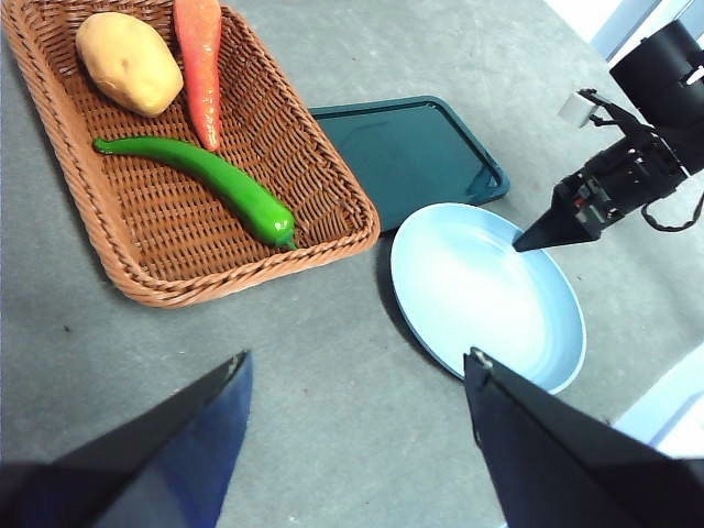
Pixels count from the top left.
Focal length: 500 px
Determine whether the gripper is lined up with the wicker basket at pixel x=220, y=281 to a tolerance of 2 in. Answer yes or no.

No.

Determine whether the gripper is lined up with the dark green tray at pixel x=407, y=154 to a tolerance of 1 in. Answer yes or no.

No.

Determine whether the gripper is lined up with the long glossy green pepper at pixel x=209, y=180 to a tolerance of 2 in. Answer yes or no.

No.

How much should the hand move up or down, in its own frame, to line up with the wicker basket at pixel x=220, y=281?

Down by 44 mm.

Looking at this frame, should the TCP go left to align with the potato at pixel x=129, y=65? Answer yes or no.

Yes.

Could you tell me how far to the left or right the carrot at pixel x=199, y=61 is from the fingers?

Left by 134 mm.

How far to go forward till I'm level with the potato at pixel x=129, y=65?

291 mm.

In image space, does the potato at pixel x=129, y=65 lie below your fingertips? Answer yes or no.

No.

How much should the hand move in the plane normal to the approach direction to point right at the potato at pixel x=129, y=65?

Left by 173 mm, then up by 80 mm.

